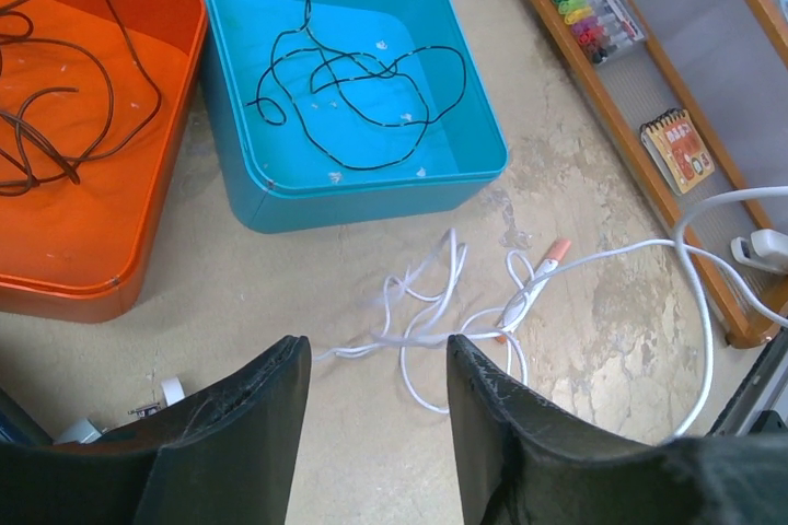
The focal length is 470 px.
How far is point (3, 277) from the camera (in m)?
0.18
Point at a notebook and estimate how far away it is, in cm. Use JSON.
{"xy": [669, 136], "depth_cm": 51.3}
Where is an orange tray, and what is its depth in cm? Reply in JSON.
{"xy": [37, 254], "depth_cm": 23.2}
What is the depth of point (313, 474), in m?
0.27
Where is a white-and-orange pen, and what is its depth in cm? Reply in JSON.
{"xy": [514, 314], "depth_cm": 36.5}
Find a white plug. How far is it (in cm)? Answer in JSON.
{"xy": [772, 252], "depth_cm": 49.8}
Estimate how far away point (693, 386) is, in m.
0.45
